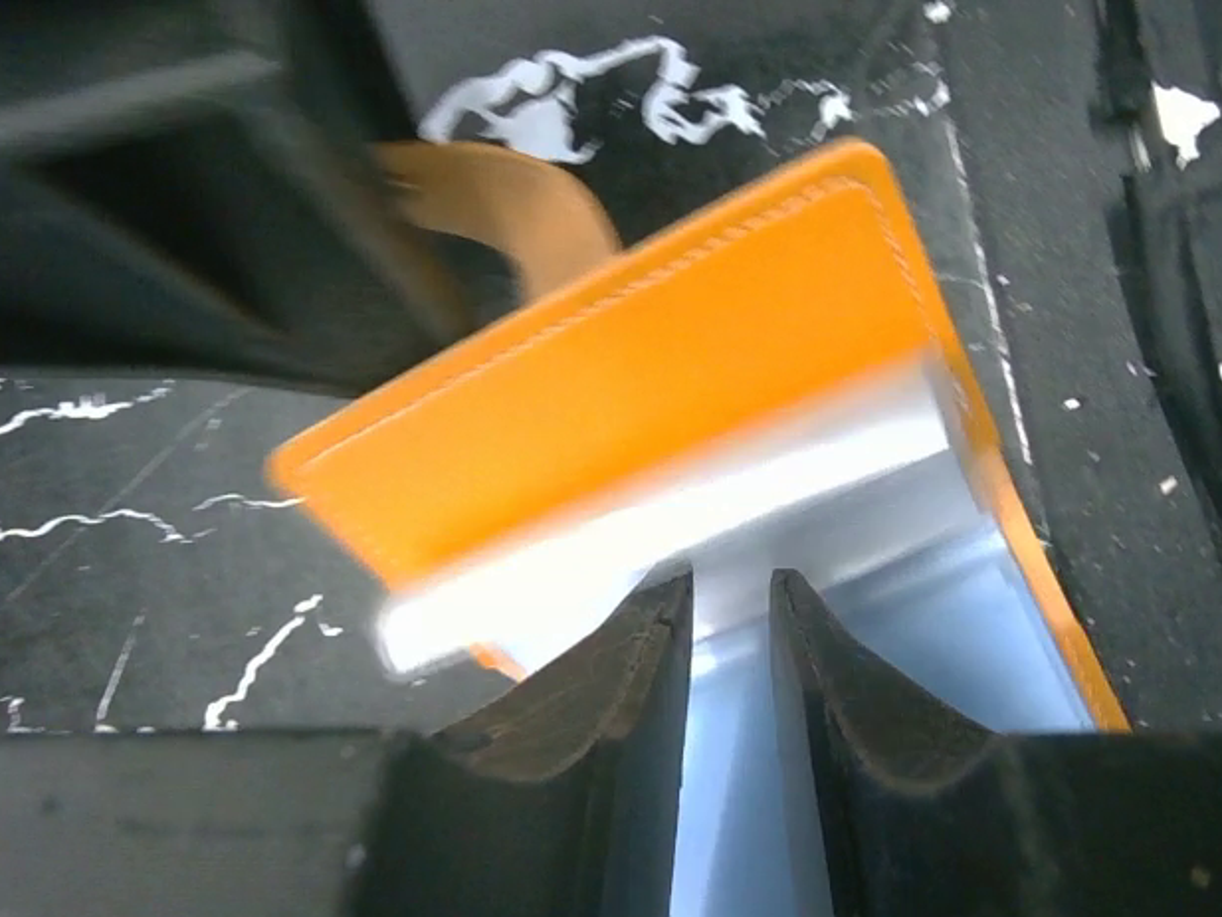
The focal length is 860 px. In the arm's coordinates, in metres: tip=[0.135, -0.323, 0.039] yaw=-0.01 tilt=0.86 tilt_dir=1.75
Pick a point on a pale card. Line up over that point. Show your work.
Pale card: at (708, 515)
Where the gripper would land: (725, 585)
Offset right in the image ~ 0.000 m
Offset up in the image ~ 0.013 m
Image right, in the arm's axes = (cos(yaw), sin(yaw)) = (cos(-0.01), sin(-0.01)) = (1.000, -0.010)
Image up, in the arm's axes = (-sin(yaw), cos(yaw)) = (0.010, 1.000)
Move = offset right * image right + offset up * image up = 0.000 * (1.000, -0.010) + 0.013 * (0.010, 1.000) = (0.000, 0.013) m
Goal = tip + move = (0.135, -0.323) + (0.000, 0.013) = (0.135, -0.310) m
Length of the move = sqrt(0.000**2 + 0.013**2) = 0.013 m
Already lined up (within 0.02 m)? 0.013 < 0.02, so yes
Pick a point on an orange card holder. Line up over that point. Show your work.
Orange card holder: at (648, 377)
Where the gripper would land: (725, 585)
Offset right in the image ~ -0.006 m
Offset up in the image ~ 0.035 m
Image right, in the arm's axes = (cos(yaw), sin(yaw)) = (cos(-0.01), sin(-0.01)) = (1.000, -0.010)
Image up, in the arm's axes = (-sin(yaw), cos(yaw)) = (0.010, 1.000)
Move = offset right * image right + offset up * image up = -0.006 * (1.000, -0.010) + 0.035 * (0.010, 1.000) = (-0.006, 0.035) m
Goal = tip + move = (0.135, -0.323) + (-0.006, 0.035) = (0.129, -0.288) m
Length of the move = sqrt((-0.006)**2 + 0.035**2) = 0.036 m
Already lined up (within 0.02 m)? 0.036 >= 0.02, so no
